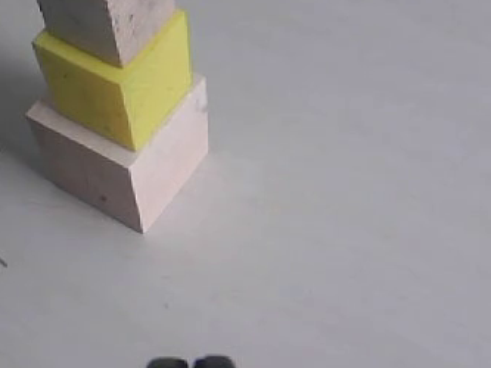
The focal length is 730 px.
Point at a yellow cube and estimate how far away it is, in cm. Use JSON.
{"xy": [120, 102], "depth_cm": 39.0}
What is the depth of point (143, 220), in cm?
47.9
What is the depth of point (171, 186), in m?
0.491
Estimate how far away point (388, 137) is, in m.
0.517
